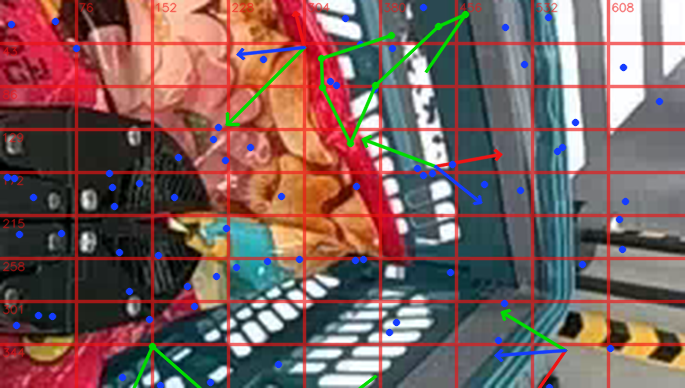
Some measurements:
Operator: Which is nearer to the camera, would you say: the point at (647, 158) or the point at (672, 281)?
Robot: point at (672, 281)
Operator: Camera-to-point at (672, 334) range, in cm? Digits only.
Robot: 210
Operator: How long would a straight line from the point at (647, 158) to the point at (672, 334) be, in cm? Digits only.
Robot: 151
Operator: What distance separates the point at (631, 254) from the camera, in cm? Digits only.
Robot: 280
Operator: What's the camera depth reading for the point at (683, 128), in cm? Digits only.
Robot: 381
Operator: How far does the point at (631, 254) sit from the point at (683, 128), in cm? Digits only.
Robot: 152
